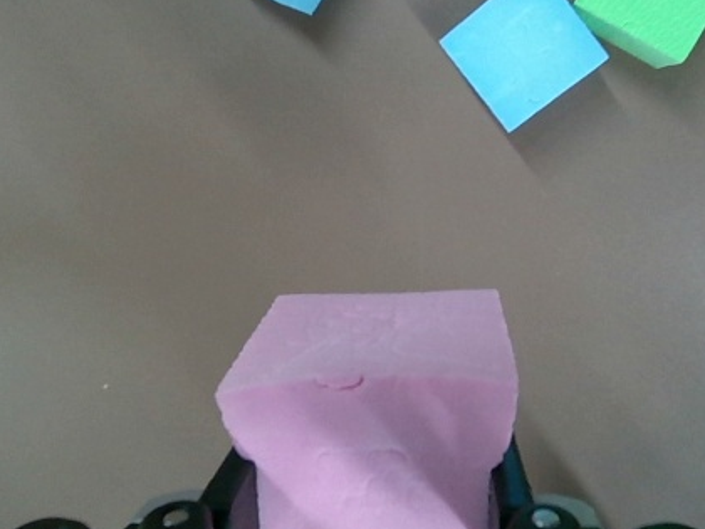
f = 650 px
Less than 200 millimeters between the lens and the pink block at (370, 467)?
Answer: yes
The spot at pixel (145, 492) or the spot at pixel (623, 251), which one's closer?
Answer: the spot at pixel (623, 251)
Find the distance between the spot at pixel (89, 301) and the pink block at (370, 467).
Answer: roughly 402 millimeters
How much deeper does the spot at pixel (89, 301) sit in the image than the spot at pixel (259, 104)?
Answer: roughly 71 millimeters
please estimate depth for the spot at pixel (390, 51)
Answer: roughly 387 millimeters
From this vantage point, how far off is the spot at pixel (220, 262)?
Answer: roughly 453 millimeters
